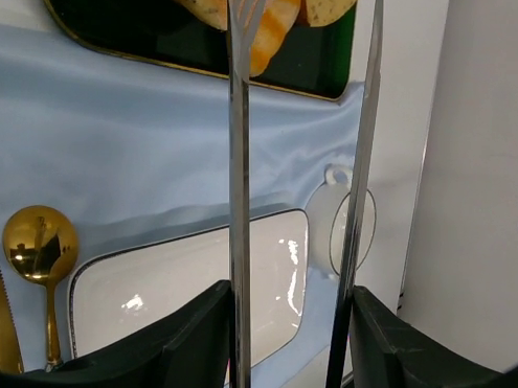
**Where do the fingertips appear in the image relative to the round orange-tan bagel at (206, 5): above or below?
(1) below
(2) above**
1

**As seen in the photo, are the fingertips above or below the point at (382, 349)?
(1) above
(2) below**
1

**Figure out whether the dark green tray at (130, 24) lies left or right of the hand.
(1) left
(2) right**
1

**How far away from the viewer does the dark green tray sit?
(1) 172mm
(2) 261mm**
2

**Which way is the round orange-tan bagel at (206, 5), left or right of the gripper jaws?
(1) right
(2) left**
2

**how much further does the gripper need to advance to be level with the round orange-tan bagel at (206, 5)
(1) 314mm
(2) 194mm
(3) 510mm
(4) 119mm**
2

